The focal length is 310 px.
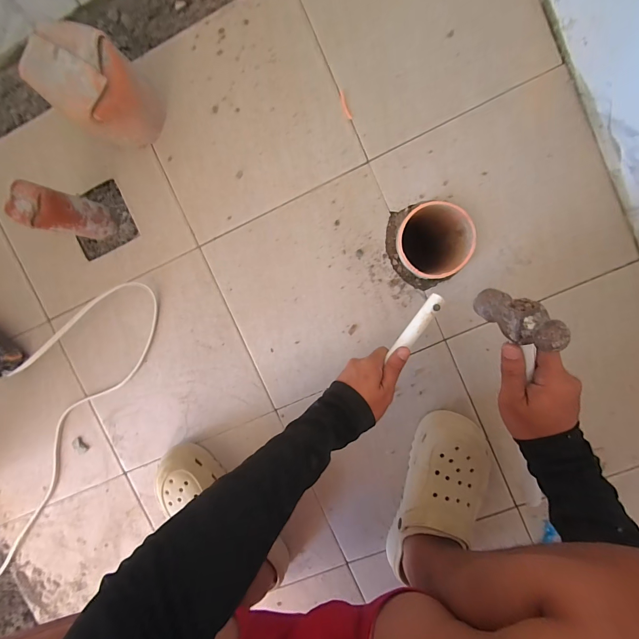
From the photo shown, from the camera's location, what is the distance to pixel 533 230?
0.46m

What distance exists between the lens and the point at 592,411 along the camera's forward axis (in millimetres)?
482

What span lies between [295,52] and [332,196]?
0.704 feet

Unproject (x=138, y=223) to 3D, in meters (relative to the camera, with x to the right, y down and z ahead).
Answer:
(-0.297, -0.157, 0.512)

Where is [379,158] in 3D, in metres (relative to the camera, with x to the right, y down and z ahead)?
(0.091, -0.244, 0.471)

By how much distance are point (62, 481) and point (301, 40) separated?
0.83 m

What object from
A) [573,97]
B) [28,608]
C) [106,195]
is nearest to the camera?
[573,97]

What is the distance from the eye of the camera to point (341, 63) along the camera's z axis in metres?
0.46

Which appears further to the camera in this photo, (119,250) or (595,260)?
(119,250)

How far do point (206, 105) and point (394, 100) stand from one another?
0.28 m

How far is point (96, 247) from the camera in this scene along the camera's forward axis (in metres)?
0.52

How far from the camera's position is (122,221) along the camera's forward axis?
51.6 cm

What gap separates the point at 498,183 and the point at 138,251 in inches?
22.49

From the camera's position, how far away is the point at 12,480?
56.9 cm

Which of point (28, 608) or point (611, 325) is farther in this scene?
point (28, 608)

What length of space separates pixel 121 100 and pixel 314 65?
27.2 cm

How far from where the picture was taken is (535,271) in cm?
46.7

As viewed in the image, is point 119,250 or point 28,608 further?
point 28,608

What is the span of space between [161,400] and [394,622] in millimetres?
446

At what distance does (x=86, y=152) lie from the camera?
495mm

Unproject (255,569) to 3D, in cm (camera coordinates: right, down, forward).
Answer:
(-5.8, 22.7, 28.4)

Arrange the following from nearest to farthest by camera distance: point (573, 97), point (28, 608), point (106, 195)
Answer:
point (573, 97)
point (106, 195)
point (28, 608)

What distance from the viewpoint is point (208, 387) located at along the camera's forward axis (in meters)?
0.53
